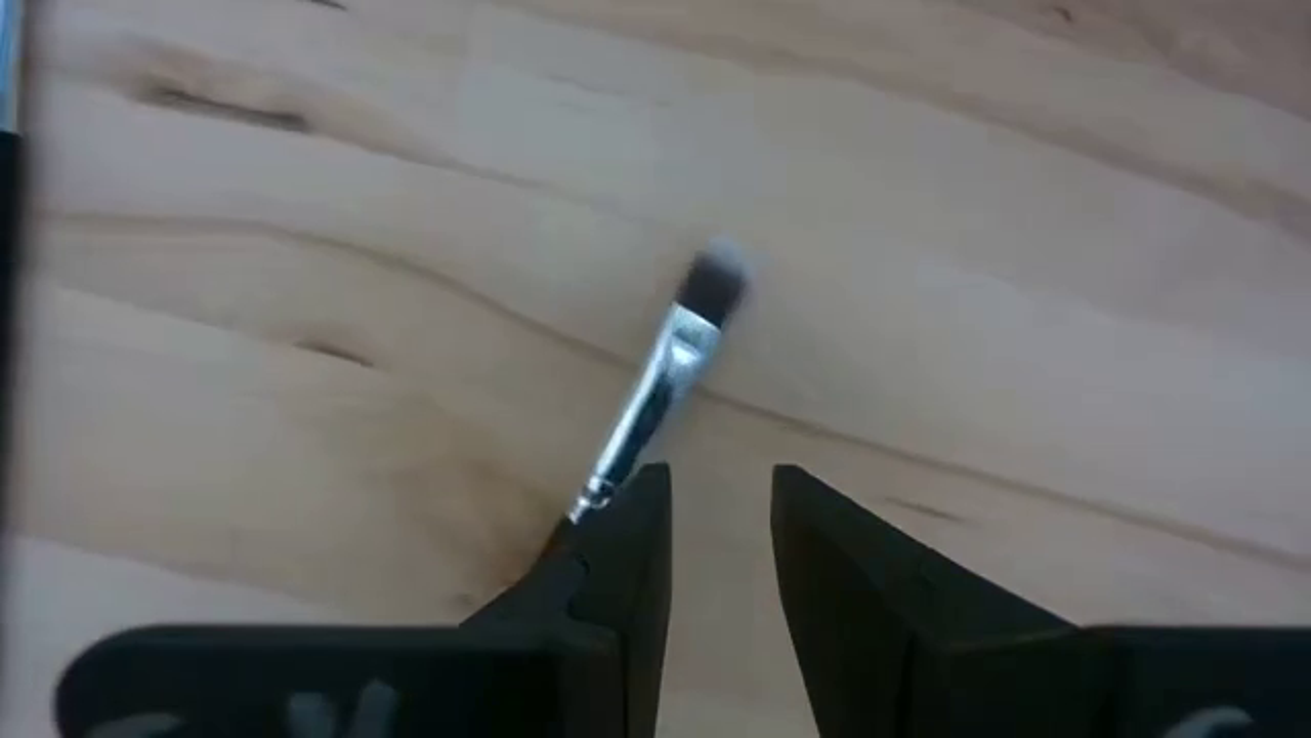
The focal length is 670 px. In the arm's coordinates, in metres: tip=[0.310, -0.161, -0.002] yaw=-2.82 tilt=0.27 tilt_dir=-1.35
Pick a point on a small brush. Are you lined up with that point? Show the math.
Small brush: at (660, 400)
Spot straight below the gripper: (715, 471)
Error right in the image ~ -0.009 m
Error up in the image ~ 0.013 m
Image right, in the arm's axes = (cos(yaw), sin(yaw)) = (cos(-2.82), sin(-2.82)) = (-0.949, -0.316)
Image up, in the arm's axes = (-sin(yaw), cos(yaw)) = (0.316, -0.949)
Move = error right * image right + error up * image up = -0.009 * (-0.949, -0.316) + 0.013 * (0.316, -0.949) = (0.013, -0.009) m
New position = tip + move = (0.310, -0.161) + (0.013, -0.009) = (0.323, -0.170) m
Length of the move = sqrt(0.013**2 + (-0.009)**2) = 0.016 m
Lined up (within 0.02 m)? 0.016 < 0.02, so yes
